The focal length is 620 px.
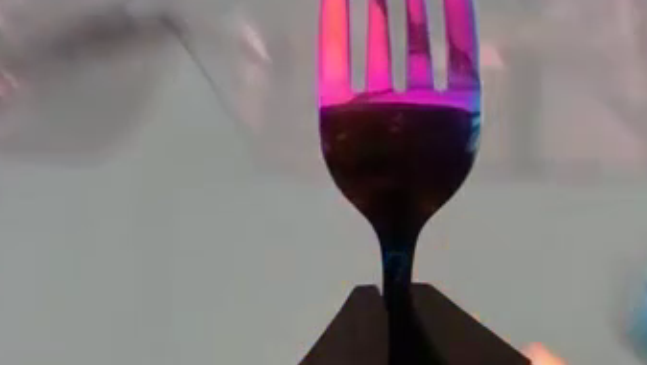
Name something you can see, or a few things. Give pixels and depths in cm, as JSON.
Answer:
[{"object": "iridescent blue-purple fork", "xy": [398, 148], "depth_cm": 9.8}]

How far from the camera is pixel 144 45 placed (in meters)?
0.456

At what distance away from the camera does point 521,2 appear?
404mm

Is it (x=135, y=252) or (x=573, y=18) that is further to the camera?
(x=573, y=18)

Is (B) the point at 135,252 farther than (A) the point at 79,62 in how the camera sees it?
No

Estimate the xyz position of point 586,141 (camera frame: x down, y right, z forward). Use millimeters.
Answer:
(-22, 140, 329)

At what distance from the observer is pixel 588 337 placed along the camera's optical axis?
0.872ft

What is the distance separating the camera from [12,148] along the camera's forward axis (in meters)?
0.418

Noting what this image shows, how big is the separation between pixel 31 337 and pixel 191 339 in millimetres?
90

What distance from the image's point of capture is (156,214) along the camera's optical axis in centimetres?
35.9

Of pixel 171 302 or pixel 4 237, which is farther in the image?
pixel 4 237

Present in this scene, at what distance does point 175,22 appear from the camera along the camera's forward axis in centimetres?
46.5

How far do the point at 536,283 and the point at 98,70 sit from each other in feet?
1.091

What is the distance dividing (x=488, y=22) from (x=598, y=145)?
0.118 metres

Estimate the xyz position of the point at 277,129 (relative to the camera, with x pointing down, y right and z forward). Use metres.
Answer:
(-0.032, -0.028, 0.380)

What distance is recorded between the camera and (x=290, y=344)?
11.54 inches

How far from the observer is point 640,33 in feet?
1.200

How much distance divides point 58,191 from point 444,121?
343mm
